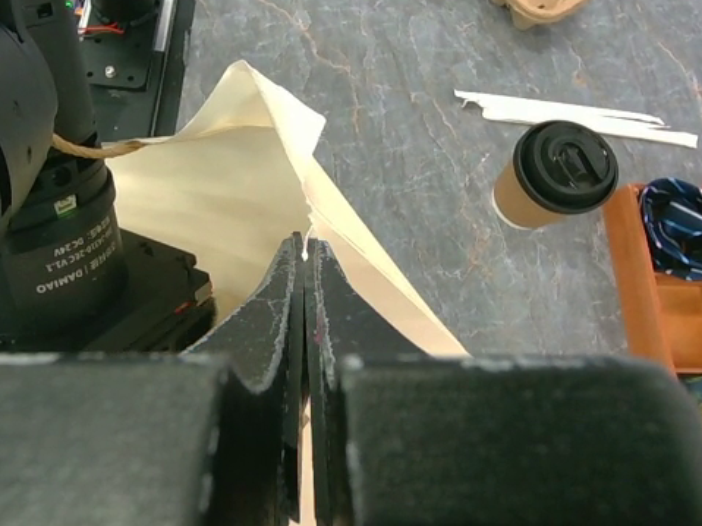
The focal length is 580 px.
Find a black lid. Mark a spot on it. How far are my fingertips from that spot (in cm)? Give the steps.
Where the fingertips would meet: pixel (306, 258), depth ~ 14.9 cm
Black lid: pixel (566, 163), depth ~ 48.5 cm
Ahead = object depth - fingertip depth = 48.5 - 14.9 = 33.6 cm
Right of the fingertips ~ 21.7 cm
Down from the fingertips ~ -3.4 cm
Distance = sqrt(ahead**2 + right**2 + down**2) = sqrt(33.6**2 + 21.7**2 + (-3.4)**2) = 40.1 cm
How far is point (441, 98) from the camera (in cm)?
61.7
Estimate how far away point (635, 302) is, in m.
0.532
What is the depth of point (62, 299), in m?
0.177
